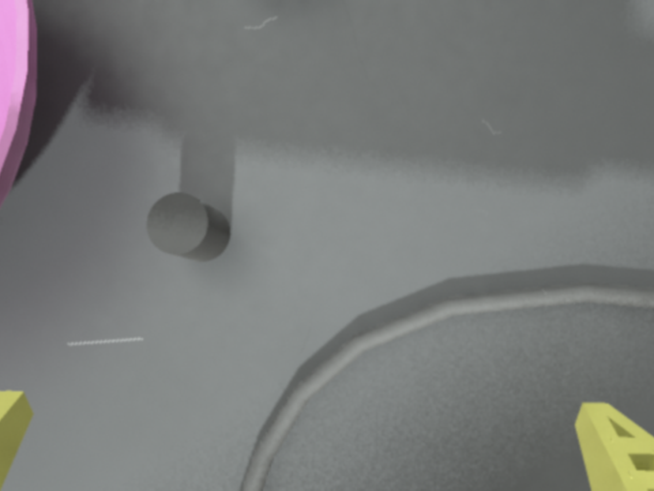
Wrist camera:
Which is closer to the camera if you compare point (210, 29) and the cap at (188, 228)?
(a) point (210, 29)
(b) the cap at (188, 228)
b
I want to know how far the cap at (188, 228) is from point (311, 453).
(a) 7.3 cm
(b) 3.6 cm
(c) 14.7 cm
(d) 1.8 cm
a
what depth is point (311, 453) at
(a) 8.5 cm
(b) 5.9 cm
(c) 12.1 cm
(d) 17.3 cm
d
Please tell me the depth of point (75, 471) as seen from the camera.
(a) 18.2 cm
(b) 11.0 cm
a
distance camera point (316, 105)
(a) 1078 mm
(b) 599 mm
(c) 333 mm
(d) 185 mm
d
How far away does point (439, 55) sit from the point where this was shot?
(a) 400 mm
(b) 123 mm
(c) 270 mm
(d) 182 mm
d
